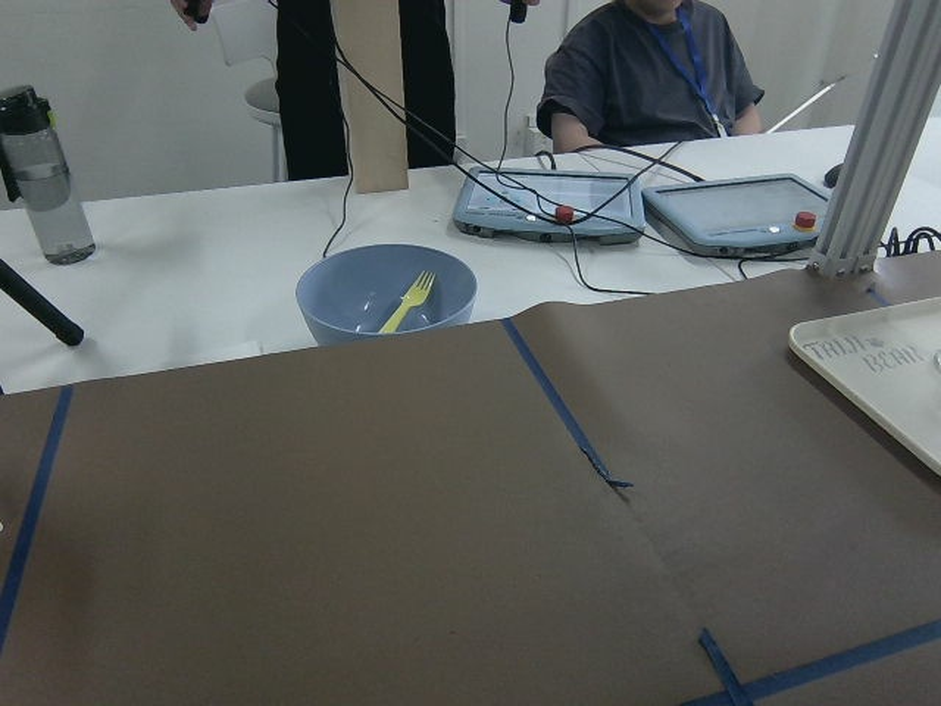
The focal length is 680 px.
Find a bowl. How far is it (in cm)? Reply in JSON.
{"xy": [350, 293], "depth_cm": 79.3}
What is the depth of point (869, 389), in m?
0.599
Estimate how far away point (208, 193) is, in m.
1.174
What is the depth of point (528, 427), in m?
0.554
